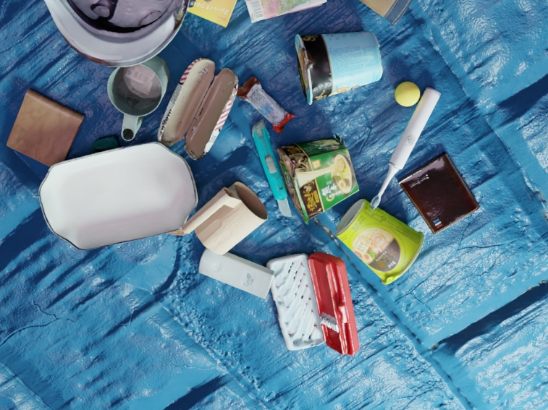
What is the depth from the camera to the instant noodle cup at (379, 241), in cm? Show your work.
Opposite edges: (350, 207), (410, 266)
Physical size across the view: about 14.5 cm
Size in the image = sqrt((410 - 350)^2 + (266 - 207)^2) = 84 px
Focal length: about 660 px
Distance = focal length * physical size / size in the image = 660 * 14.5 / 84 = 113.9 cm
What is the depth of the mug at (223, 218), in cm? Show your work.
Opposite edges: (201, 243), (255, 194)
Physical size across the view: about 12.3 cm
Size in the image = sqrt((255 - 201)^2 + (243 - 194)^2) = 73 px
Distance = focal length * physical size / size in the image = 660 * 12.3 / 73 = 111.2 cm
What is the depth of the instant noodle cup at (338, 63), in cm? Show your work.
Opposite edges: (298, 66), (382, 66)
Physical size across the view: about 13.2 cm
Size in the image = 382 - 298 = 84 px
Distance = focal length * physical size / size in the image = 660 * 13.2 / 84 = 103.7 cm
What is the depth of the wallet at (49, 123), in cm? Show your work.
Opposite edges: (16, 116), (72, 144)
Physical size across the view: about 10.4 cm
Size in the image = sqrt((72 - 16)^2 + (144 - 116)^2) = 63 px
Distance = focal length * physical size / size in the image = 660 * 10.4 / 63 = 109.0 cm
